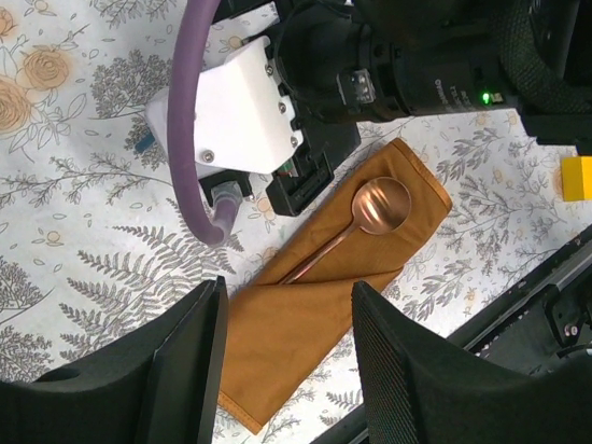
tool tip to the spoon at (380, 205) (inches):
10.4
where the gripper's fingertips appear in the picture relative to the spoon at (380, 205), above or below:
below
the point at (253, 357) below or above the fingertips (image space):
below
